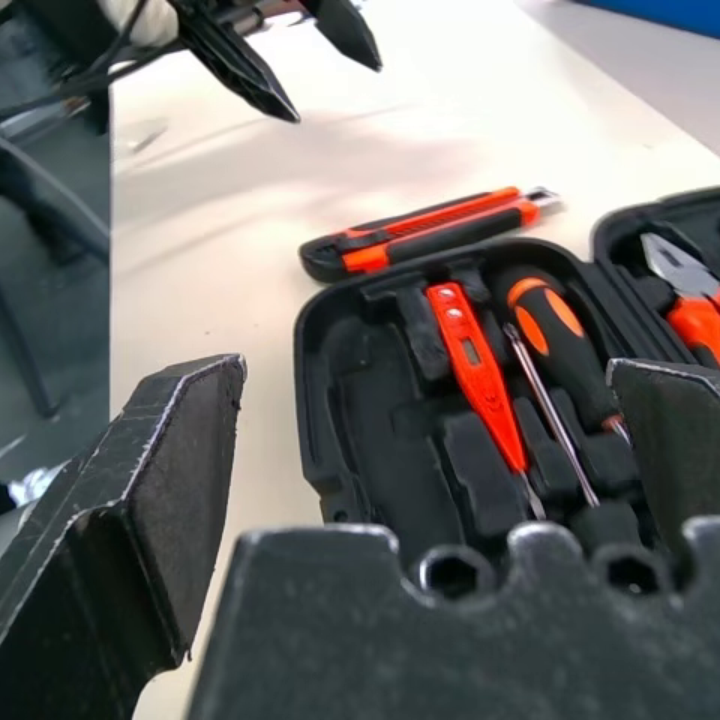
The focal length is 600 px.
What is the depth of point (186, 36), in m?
0.340
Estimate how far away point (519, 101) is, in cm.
44.6
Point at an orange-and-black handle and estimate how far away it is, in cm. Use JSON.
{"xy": [527, 291], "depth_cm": 27.6}
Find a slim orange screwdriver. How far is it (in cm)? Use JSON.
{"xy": [477, 371], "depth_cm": 25.3}
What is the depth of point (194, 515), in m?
0.074
